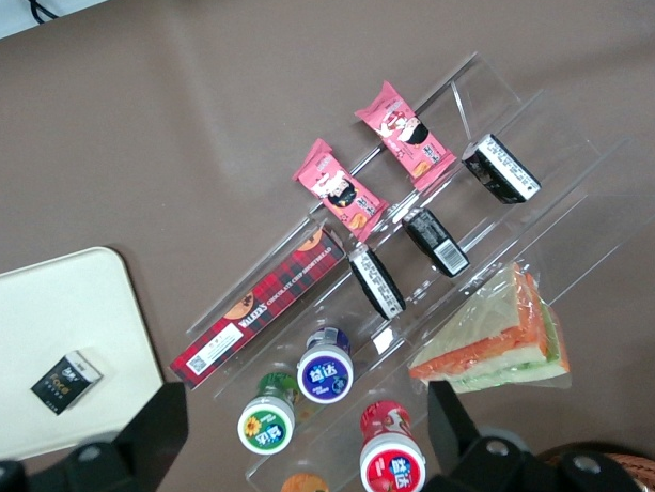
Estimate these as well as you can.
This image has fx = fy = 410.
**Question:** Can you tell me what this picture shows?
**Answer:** A clear plastic rack on a brownish surface holds pink snack packets, small black packages, a red plaid box, capped bottles and a wrapped sandwich, with a white board to the left holding another small dark package and black gripper parts at the bottom edge.

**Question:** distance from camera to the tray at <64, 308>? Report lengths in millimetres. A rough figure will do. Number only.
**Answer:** 587

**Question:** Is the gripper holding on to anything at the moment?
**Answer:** No, nothing is held between its black fingers.

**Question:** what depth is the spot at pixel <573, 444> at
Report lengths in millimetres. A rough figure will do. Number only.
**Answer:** 569

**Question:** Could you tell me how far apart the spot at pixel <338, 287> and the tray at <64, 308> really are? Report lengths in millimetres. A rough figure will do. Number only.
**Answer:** 389

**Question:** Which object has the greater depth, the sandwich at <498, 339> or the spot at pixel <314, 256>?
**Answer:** spot at pixel <314, 256>

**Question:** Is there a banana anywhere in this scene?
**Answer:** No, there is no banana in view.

